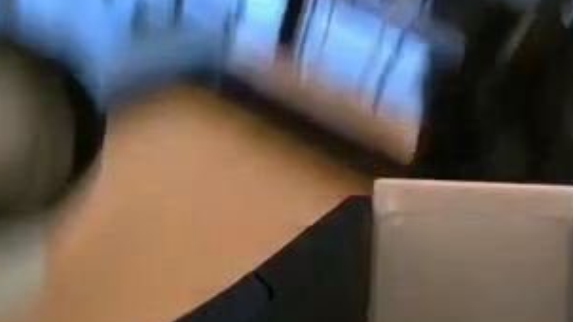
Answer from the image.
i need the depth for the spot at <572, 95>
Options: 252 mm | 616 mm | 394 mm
252 mm

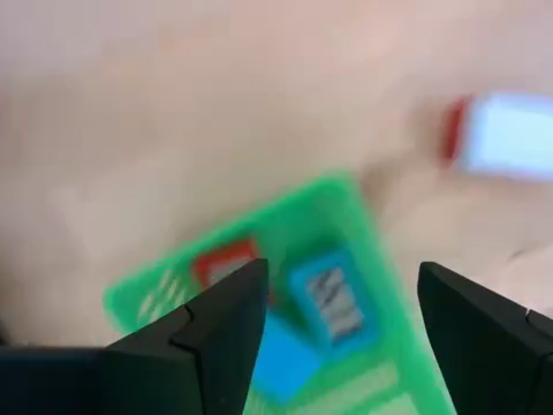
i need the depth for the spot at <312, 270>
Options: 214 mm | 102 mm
214 mm

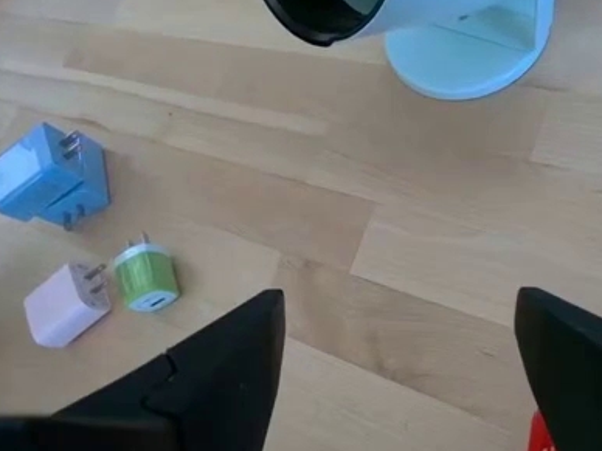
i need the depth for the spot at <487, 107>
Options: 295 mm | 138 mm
295 mm

